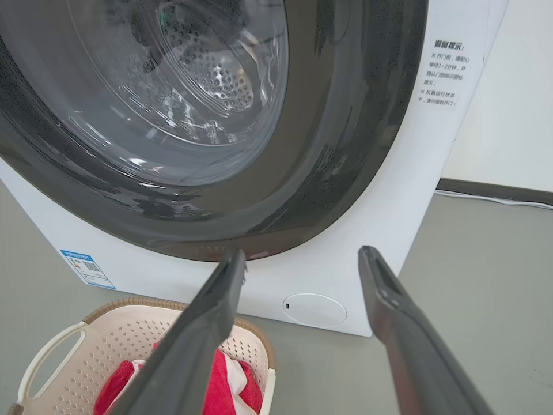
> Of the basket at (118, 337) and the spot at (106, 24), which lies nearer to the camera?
spot at (106, 24)
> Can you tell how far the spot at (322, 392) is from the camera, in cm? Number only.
44.1
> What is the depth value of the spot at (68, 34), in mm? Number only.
289
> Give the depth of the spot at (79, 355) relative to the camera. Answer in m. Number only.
0.396
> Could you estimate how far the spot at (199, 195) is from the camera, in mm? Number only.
328
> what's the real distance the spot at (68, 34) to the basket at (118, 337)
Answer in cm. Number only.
40.7
